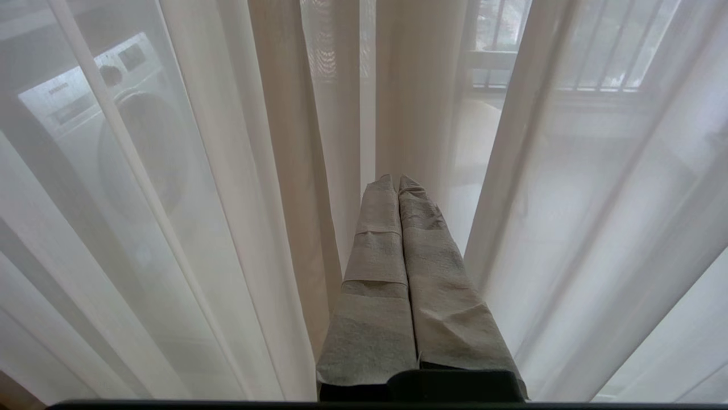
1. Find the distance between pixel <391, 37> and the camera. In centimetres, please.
Around 33.8 cm
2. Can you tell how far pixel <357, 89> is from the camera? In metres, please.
Around 0.369 m
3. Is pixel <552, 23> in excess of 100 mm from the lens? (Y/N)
Y
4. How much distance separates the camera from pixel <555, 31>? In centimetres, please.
Around 32.3 cm
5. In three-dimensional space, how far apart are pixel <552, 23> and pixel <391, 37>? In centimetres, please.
Around 14.1 cm
